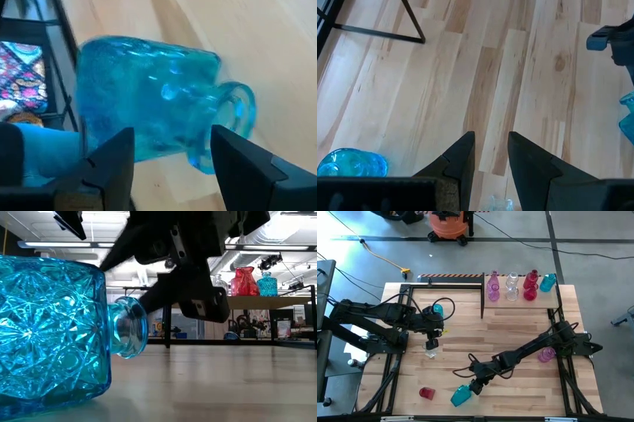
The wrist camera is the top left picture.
Compared with the jaws, is the teal vase near column 146, row 102 on the left or the right? left
how far do the fingers have to go forward to get to the teal vase near column 146, row 102
Measure in cm. about 3.0 cm
Measure how far the teal vase near column 146, row 102 sits above or below the gripper's centerline in the wrist view. Measure in cm. up: 0.4 cm
